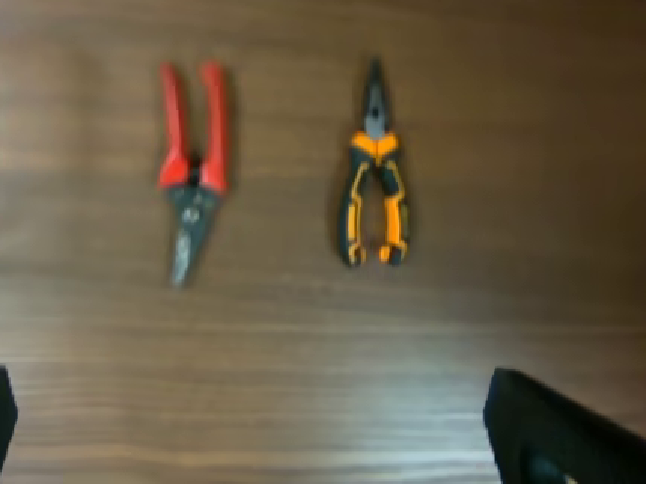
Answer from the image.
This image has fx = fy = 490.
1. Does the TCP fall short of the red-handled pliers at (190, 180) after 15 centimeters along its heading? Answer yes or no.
Yes.
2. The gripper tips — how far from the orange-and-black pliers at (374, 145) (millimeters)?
Approximately 310 millimeters.
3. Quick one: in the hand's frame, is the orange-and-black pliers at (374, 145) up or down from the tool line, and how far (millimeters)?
You'd move 40 millimeters down.
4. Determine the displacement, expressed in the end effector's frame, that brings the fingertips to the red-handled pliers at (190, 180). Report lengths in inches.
Shift 1.9 inches left, 2.5 inches down and 10.9 inches forward.
